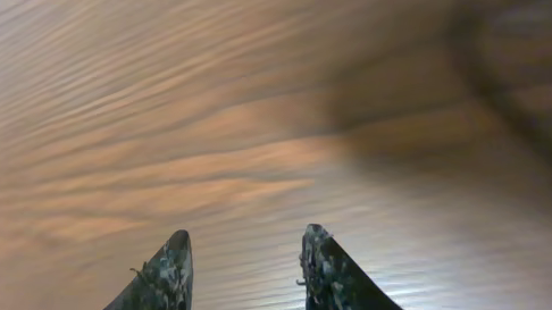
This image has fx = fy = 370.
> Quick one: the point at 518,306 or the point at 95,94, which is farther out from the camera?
The point at 95,94
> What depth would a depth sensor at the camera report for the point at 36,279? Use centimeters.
Roughly 25.0 cm
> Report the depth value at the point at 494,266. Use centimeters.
Roughly 16.3 cm
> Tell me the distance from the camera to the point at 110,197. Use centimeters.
Roughly 23.3 cm
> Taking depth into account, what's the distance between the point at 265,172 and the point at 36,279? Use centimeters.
Roughly 19.0 cm
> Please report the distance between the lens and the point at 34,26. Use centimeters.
Roughly 27.0 cm
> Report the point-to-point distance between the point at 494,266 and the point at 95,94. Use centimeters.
Roughly 24.5 cm
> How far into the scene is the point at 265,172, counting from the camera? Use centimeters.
Roughly 19.9 cm
